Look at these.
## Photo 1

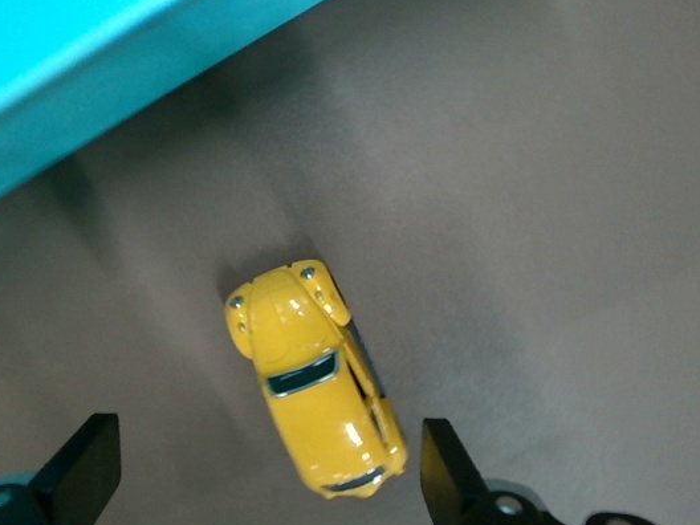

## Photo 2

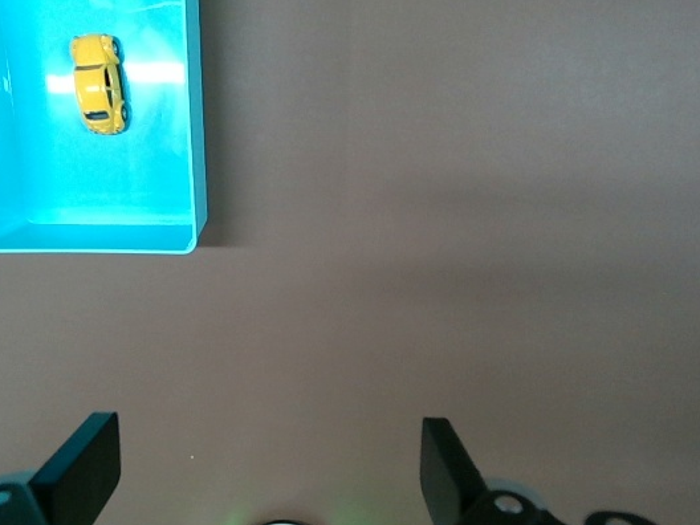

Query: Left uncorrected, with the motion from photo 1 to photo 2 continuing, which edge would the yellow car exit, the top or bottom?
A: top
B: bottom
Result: A
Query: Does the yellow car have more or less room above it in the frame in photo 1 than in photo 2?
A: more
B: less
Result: A
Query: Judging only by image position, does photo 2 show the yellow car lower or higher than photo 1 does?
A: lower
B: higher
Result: B
